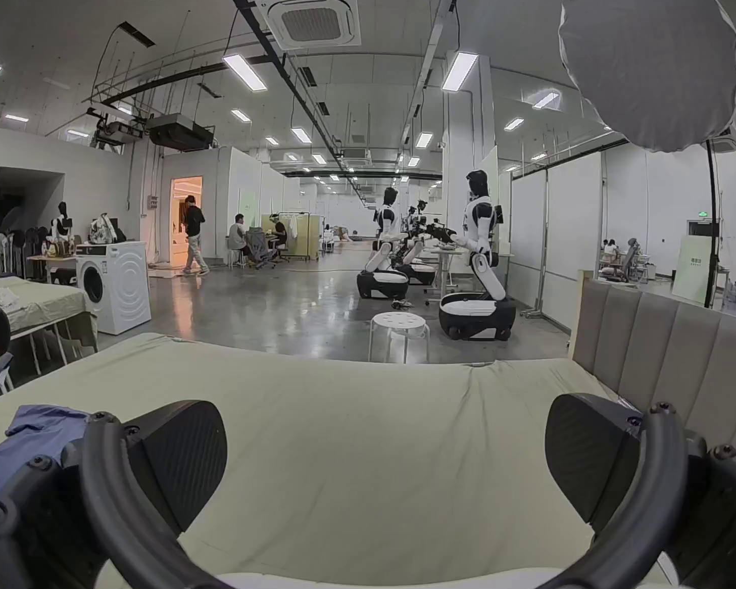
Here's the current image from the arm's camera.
How much farther away does point (294, 254) sit than point (341, 300)? 11.0 feet
How far does point (153, 162) lie from the point of view of this shot? 19.2 feet
what depth is point (513, 74) at 17.3 feet
Estimate the distance from the camera to point (178, 282). 15.6 feet
Camera distance of point (317, 211)? 24.6 feet
